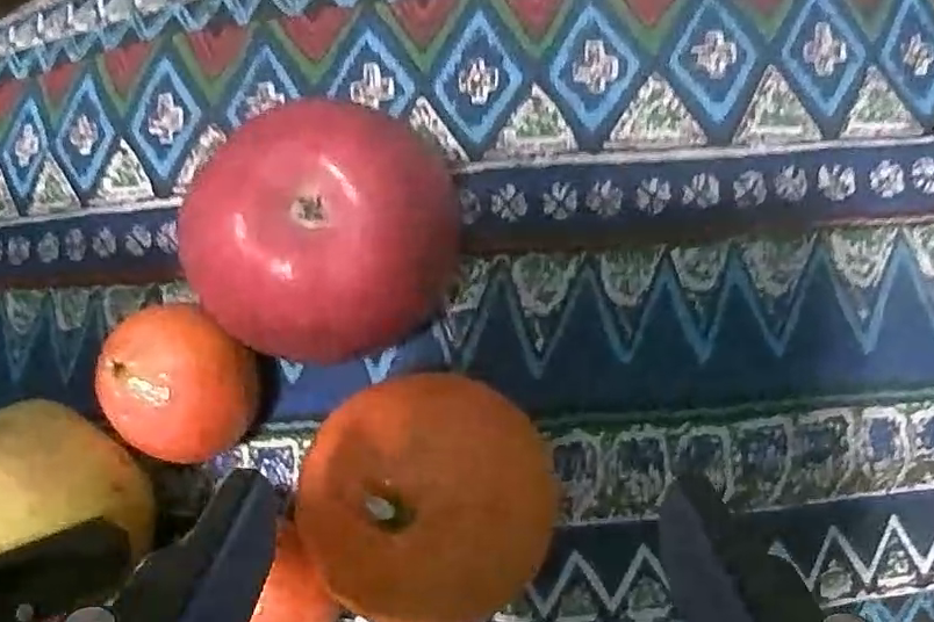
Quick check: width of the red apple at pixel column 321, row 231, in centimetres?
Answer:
Somewhere near 7.2 cm.
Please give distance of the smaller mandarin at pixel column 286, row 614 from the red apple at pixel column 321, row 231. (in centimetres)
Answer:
~9.4 cm
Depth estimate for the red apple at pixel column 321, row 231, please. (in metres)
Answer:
Roughly 0.159 m.
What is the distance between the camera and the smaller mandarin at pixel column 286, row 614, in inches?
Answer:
It's 6.4 in away.
